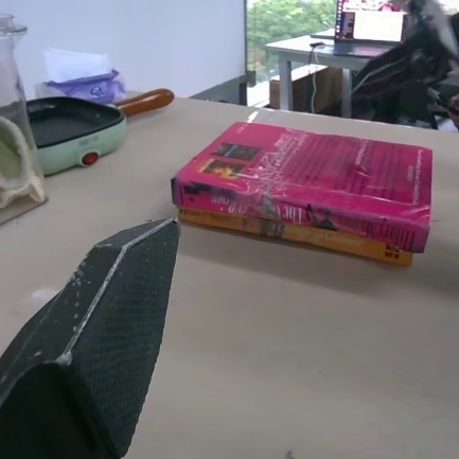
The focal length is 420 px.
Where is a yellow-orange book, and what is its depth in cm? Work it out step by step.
Location: (298, 239)
Opposite edges: (181, 211), (411, 257)
Size in the image = √((411 - 181)² + (257 - 211)²) = 235 px
Actual size ≈ 22.3 cm
Depth = focal length × actual size / size in the image = 420 × 22.3 / 235 = 39.9 cm
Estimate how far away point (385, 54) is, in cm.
45.7
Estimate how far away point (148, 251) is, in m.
0.08
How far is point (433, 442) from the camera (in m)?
0.23
